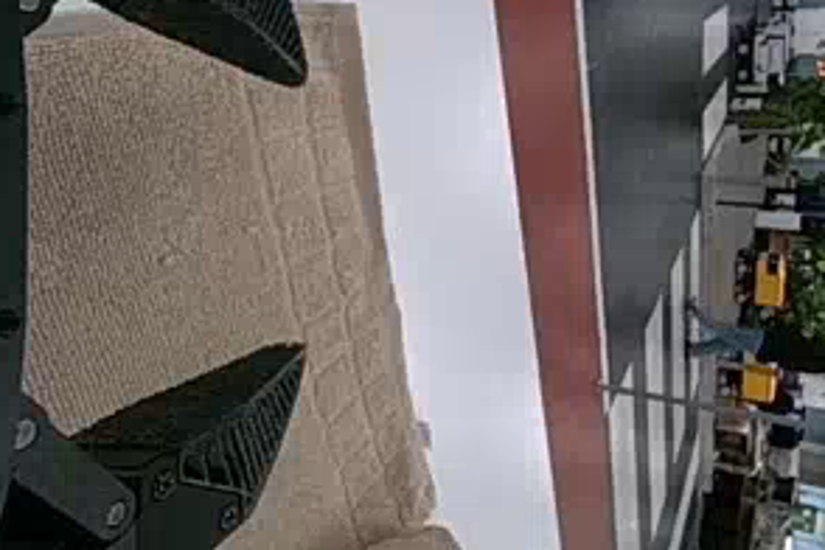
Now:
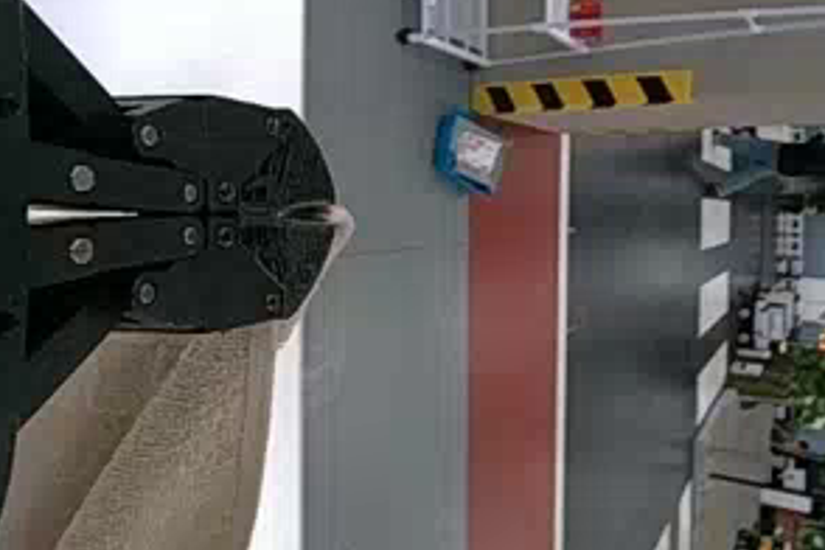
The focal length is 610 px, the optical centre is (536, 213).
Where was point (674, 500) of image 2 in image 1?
[687, 227]
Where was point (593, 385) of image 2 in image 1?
[614, 124]
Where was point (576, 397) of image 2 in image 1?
[601, 135]
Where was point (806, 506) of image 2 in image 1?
[796, 225]
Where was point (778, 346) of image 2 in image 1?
[777, 79]
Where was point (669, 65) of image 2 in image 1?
out of view
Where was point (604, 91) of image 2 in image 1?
out of view
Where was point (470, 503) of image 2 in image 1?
[522, 234]
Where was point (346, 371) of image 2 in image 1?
hidden
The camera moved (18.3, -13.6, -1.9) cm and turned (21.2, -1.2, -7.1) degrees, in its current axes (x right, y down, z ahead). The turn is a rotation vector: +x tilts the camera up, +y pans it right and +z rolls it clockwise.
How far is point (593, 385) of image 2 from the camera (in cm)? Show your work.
Same point in image 1: (614, 124)
Lens distortion: small
With the camera's turn undone = (614, 124) rotated by (-21.2, 1.2, 7.1) degrees = (625, 364)
Parallax in x = 625 - 593 = 32 px
Pixels from centre = 625 - 536 = 89 px
Depth = (focal length * move right - pixels from centre * move ahead) / parallax = (610 * 18.3 - 89 * (-1.9)) / 32 = (11163 - (-169.1)) / 32 = 11332.1 / 32 = 354.1 cm
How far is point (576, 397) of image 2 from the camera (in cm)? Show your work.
Same point in image 1: (601, 135)
Lens distortion: small
With the camera's turn undone = (601, 135) rotated by (-21.2, 1.2, 7.1) degrees = (611, 373)
Parallax in x = 611 - 576 = 35 px
Pixels from centre = 611 - 536 = 75 px
Depth = (focal length * move right - pixels from centre * move ahead) / parallax = (610 * 18.3 - 75 * (-1.9)) / 35 = (11163 - (-142.5)) / 35 = 11305.5 / 35 = 323.0 cm
